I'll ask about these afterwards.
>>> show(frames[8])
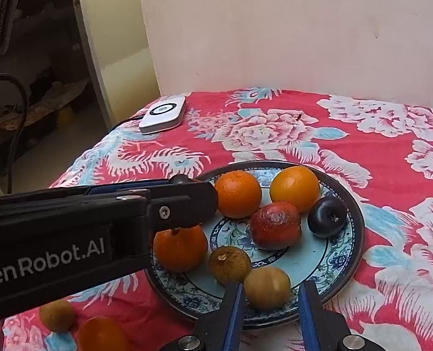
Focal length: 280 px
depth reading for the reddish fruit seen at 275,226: 158 mm
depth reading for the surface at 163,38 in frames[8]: 450 mm
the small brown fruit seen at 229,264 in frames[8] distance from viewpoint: 149 mm
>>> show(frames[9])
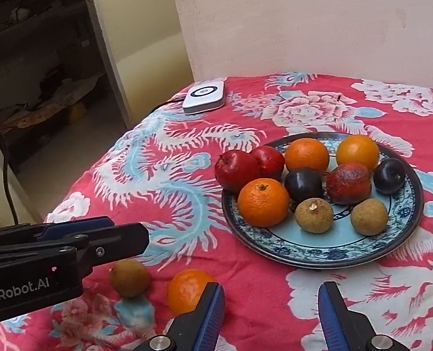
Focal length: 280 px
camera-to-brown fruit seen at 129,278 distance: 165 mm
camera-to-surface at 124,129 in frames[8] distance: 422 mm
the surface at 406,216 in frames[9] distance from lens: 153 mm
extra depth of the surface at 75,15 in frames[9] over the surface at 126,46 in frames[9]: 1174 mm
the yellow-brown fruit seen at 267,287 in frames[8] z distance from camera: 130 mm
